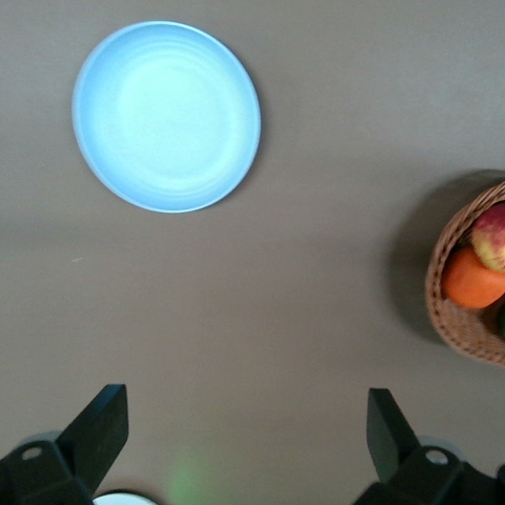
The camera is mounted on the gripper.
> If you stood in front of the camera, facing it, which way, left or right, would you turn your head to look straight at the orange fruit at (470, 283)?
Left
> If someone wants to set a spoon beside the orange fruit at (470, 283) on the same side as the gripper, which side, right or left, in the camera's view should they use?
Left
